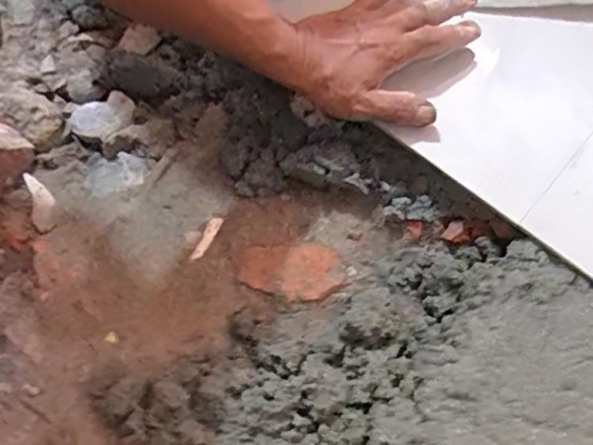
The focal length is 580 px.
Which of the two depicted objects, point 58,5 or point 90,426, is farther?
point 58,5

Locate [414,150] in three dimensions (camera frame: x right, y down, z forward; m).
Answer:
(0.095, -0.057, 0.454)

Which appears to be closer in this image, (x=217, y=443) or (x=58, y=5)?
(x=217, y=443)

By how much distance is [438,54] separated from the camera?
442 mm

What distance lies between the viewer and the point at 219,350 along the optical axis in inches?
18.72

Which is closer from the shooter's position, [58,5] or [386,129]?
[386,129]

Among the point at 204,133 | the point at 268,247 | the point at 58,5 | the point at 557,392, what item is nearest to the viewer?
the point at 557,392

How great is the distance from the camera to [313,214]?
500 mm

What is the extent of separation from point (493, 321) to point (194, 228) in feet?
0.868

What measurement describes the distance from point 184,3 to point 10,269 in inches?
11.39

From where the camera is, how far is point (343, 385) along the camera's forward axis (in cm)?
42.9

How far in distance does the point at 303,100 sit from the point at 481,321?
0.247 metres

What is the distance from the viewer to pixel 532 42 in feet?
1.555

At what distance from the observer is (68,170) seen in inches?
22.35

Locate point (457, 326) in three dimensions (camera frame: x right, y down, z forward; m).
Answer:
(0.119, 0.076, 0.404)

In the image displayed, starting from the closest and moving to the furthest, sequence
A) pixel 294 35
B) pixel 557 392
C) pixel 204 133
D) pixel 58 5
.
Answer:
1. pixel 557 392
2. pixel 294 35
3. pixel 204 133
4. pixel 58 5

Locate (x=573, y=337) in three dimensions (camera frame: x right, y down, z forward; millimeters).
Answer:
(199, 82, 381)

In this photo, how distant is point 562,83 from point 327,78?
192 millimetres

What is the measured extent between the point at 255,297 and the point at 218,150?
141 millimetres

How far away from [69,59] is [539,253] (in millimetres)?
460

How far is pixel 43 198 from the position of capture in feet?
1.841

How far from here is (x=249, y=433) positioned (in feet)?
1.447

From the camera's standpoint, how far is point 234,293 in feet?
1.615
